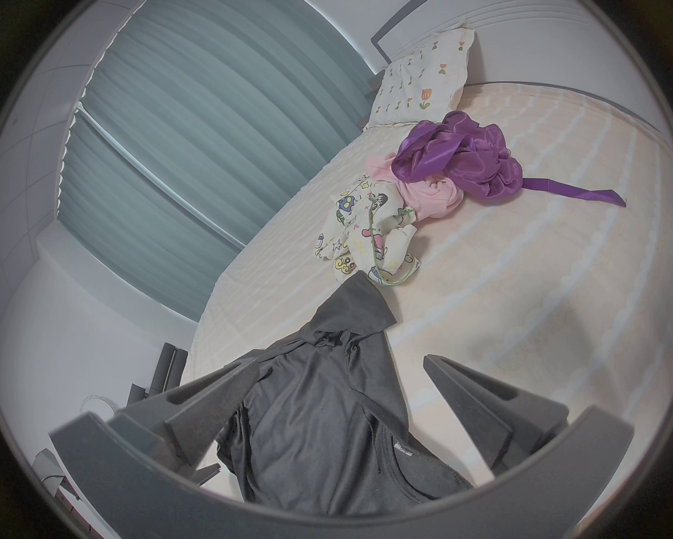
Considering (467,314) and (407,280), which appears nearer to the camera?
(467,314)

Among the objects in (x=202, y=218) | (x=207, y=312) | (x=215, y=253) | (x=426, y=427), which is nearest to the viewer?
(x=426, y=427)

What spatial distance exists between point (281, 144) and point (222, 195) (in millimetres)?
643

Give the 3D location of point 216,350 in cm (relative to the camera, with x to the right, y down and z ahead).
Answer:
(-46.7, 31.4, 59.9)

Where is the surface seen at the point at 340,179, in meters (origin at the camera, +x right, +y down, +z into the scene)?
(0.017, -0.364, 0.691)

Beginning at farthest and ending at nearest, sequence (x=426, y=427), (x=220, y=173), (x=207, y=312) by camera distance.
(x=220, y=173)
(x=207, y=312)
(x=426, y=427)

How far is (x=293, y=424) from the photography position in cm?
22.8

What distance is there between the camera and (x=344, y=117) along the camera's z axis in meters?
1.14

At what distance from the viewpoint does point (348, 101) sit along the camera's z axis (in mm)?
1072

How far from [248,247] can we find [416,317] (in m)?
1.20

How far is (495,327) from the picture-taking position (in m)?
0.15

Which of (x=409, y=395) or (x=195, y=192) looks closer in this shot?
(x=409, y=395)

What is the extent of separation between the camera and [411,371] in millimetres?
182

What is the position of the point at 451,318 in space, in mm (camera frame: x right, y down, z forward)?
(134, 56, 184)

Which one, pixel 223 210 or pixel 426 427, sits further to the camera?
pixel 223 210

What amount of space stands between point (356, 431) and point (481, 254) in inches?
10.57

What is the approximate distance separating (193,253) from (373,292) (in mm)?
1985

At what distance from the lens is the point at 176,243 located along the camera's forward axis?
55.99 inches

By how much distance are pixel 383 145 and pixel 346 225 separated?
20.45 inches

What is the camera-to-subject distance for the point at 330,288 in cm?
35.5

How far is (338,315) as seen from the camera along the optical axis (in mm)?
243

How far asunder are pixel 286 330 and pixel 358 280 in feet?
0.74

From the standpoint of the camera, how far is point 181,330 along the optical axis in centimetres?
191.2
